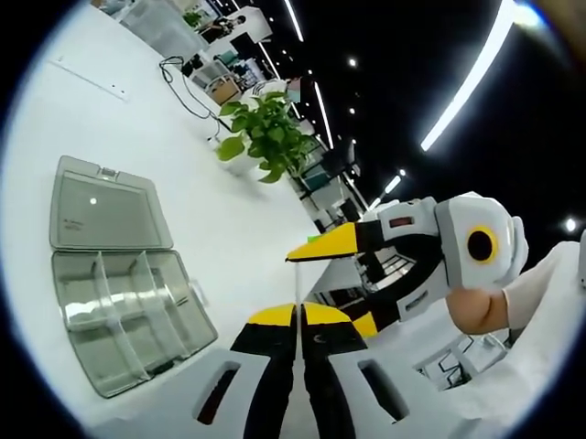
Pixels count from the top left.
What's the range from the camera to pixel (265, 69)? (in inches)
Looks like 162.2 inches.
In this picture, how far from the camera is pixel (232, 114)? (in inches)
Roughly 20.2 inches.
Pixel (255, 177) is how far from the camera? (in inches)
34.3 inches, roughly.
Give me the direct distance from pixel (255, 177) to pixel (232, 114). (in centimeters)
Best guess: 38.1 centimeters.
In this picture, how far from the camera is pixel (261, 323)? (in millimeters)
Roughly 80 millimeters.
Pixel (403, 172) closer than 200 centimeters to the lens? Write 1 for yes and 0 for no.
0
